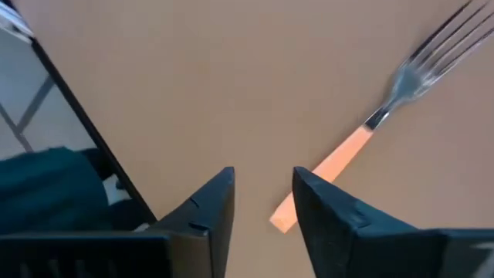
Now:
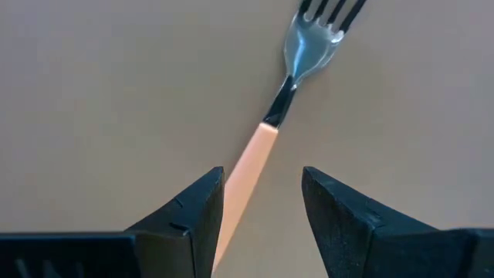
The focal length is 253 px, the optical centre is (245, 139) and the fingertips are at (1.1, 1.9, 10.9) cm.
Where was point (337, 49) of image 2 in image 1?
[431, 87]
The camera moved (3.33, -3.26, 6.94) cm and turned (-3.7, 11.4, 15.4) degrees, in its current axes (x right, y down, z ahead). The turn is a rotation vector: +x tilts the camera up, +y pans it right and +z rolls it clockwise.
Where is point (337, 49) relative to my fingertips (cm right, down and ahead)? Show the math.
In image 1: (431, 87)
Lens distortion: small
Without the rotation = (431, 87) rotated by (3.7, -11.4, -15.4) degrees = (346, 39)
Disparity in y = 39 − 49 = -10 px
Pixels from centre = 39 − 139 = -100 px
Depth = (focal length × move down − pixels from centre × move ahead) ÷ disparity = (253 × (-3.26) − (-100) × 6.94) ÷ (-10) = (-824.78 − (-694)) ÷ (-10) = -130.78 ÷ (-10) = 13.1 cm
Right of the camera = (x − centre x) × depth ÷ focal length = (337 − 245) × 13.1 ÷ 253 = 4.8 cm
Down from the camera = (y − centre y) × depth ÷ focal length = (49 − 139) × 13.1 ÷ 253 = -4.7 cm
Offset = (right, down, depth) − fingertips = (4.8, -4.7, 13.1) − (1.1, 1.9, 10.9) = (3.7, -6.6, 2.2) cm
Between the fingers? no
